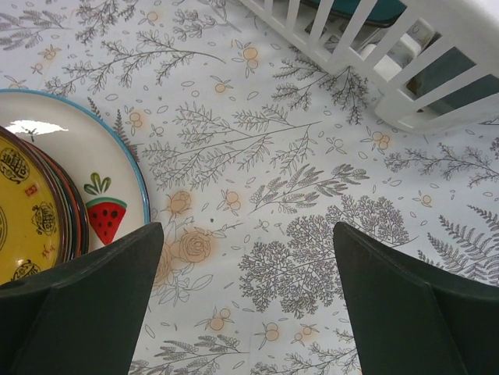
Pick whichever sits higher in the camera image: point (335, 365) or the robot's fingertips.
The robot's fingertips
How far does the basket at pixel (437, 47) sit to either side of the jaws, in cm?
Right: 9.7 cm
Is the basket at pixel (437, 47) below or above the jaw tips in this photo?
Above
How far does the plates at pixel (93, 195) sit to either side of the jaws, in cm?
Left: 12.2 cm
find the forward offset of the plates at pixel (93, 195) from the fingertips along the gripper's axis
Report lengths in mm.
70 mm
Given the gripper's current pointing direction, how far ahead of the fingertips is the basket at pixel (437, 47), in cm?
7.5 cm
